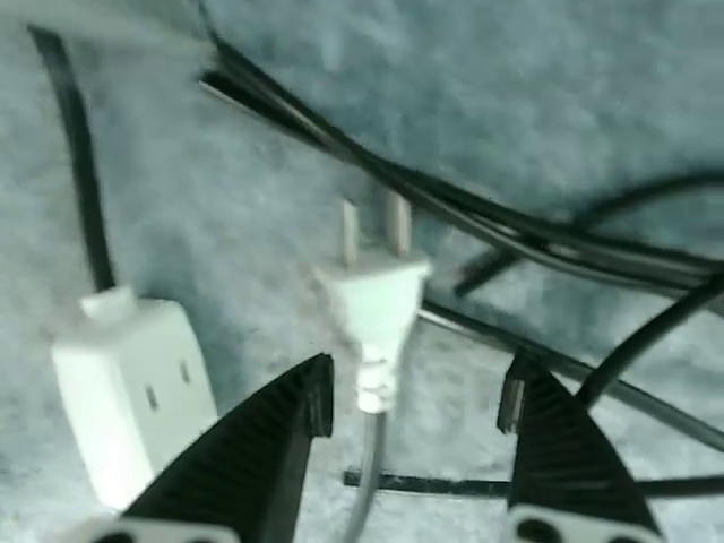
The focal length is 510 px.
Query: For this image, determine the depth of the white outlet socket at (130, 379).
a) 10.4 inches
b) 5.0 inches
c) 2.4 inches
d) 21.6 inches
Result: b
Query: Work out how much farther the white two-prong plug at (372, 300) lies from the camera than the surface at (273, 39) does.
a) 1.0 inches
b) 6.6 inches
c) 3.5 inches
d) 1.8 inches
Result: a
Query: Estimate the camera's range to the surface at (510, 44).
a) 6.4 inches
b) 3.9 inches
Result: b
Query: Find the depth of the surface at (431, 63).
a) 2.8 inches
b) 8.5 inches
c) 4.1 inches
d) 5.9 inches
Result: c
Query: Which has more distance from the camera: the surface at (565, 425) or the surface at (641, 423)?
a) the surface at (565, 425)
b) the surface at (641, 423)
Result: b
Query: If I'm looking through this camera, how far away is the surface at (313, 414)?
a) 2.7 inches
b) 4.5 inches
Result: b
